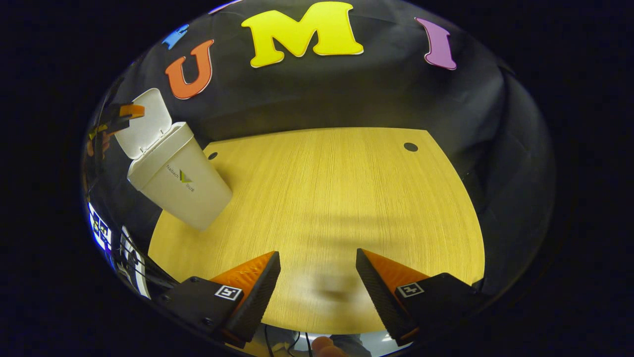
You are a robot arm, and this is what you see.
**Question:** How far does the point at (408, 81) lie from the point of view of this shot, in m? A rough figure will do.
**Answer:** 0.36 m

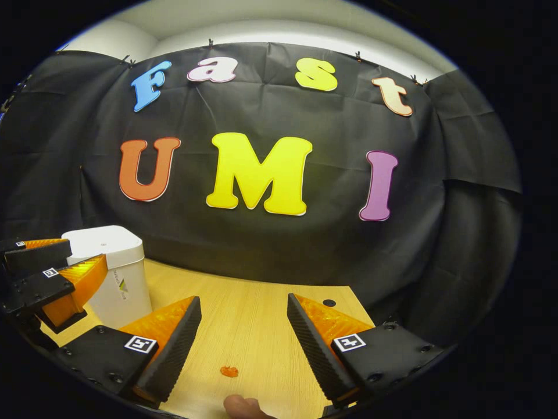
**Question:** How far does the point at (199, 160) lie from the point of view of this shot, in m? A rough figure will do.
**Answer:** 0.63 m

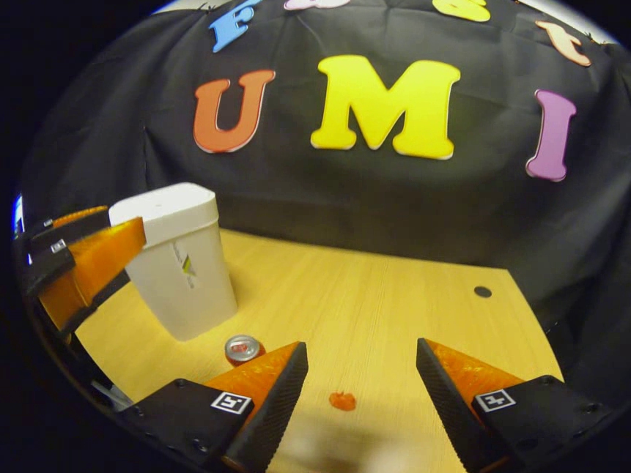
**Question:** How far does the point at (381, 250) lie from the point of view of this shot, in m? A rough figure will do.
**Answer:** 0.68 m

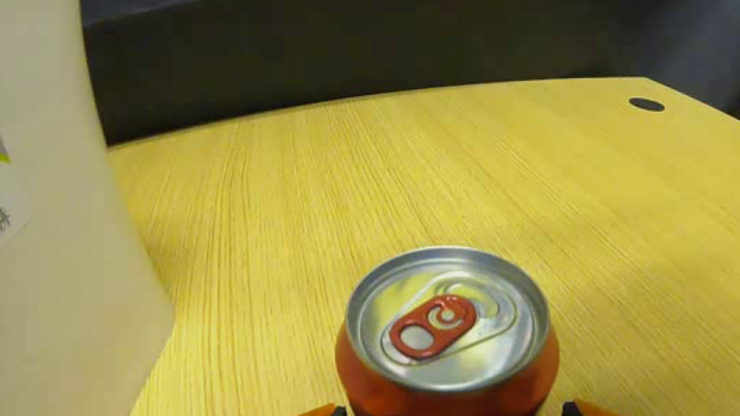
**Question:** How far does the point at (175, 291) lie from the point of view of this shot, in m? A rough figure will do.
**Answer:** 0.27 m

